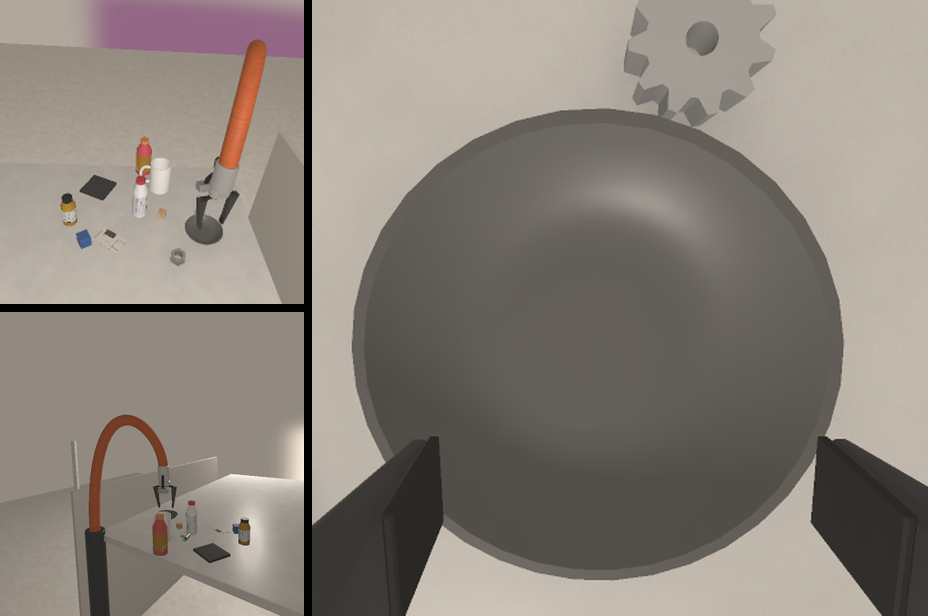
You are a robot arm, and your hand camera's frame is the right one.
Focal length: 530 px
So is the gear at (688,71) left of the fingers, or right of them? right
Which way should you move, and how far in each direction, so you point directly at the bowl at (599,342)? 2mm to the left, then 15mm up
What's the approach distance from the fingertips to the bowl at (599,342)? 48mm
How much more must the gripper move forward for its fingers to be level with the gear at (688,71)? 30mm
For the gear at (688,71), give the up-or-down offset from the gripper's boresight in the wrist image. 79mm up
